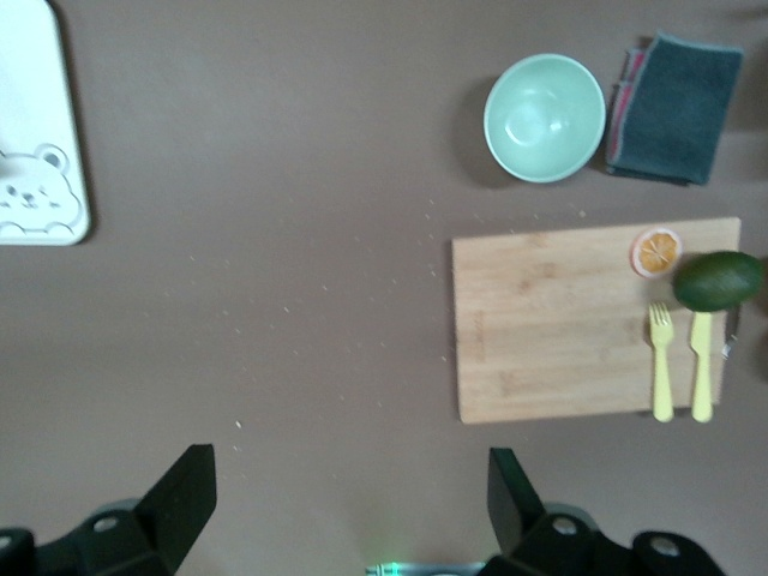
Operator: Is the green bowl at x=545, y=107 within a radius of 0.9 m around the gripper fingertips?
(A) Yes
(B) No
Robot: A
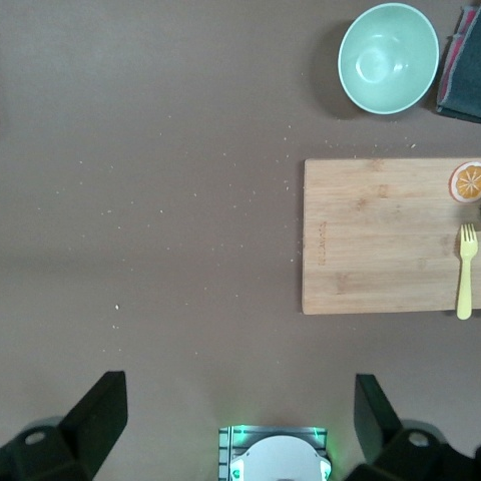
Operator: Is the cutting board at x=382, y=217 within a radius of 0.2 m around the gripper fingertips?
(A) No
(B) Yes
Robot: A
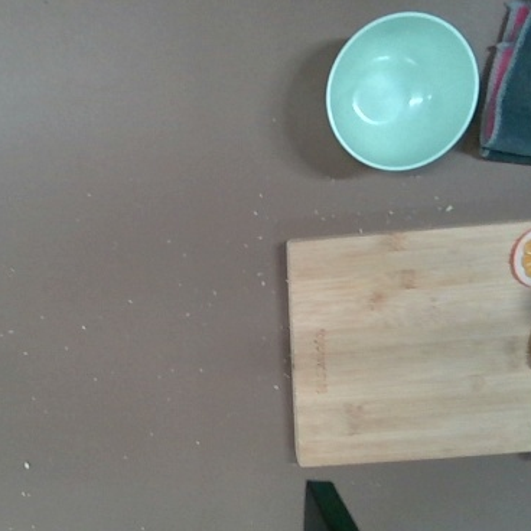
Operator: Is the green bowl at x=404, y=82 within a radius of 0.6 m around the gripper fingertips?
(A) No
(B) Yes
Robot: B
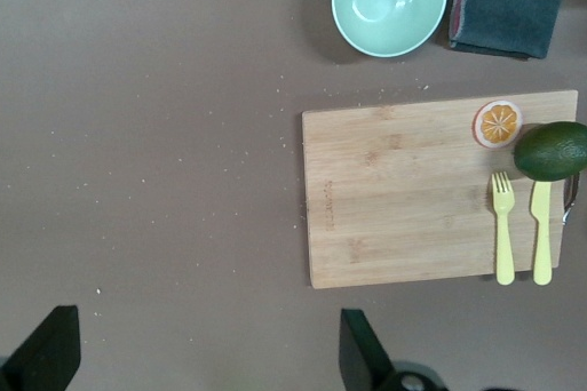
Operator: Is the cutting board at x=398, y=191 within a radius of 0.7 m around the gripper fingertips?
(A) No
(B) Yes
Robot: B
